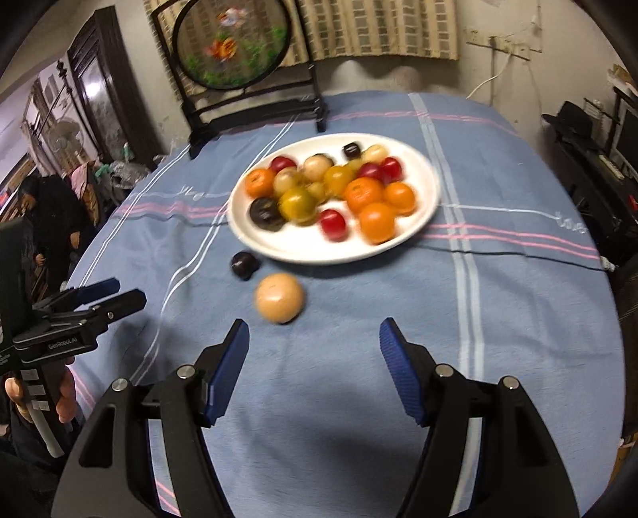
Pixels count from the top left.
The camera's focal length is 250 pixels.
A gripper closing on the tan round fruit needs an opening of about 4.5 cm.
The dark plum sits 24.9 cm from the camera.
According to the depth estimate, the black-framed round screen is 44.2 cm from the camera.
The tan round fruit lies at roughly 20.6 cm from the camera.
